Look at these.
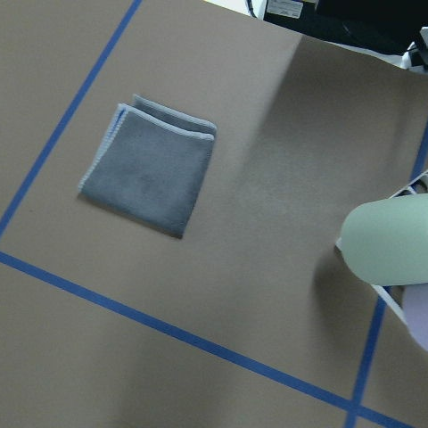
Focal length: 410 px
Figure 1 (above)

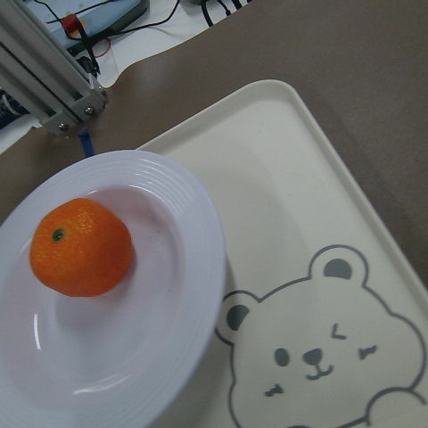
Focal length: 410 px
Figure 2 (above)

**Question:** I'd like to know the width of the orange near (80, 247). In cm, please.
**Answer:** 6.7cm

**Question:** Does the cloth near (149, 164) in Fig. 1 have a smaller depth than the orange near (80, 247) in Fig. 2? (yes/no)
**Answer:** No

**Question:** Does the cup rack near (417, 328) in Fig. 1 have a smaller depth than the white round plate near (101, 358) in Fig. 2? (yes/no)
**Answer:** No

